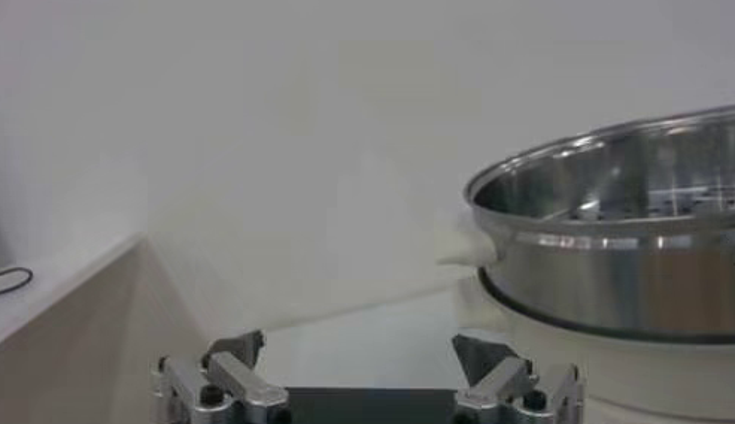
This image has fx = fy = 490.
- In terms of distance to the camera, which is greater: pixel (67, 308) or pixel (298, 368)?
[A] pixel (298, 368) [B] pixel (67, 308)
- [B]
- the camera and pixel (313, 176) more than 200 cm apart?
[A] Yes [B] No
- [B]
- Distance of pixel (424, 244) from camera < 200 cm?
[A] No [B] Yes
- [B]
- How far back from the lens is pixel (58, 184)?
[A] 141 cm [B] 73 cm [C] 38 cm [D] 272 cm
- [B]
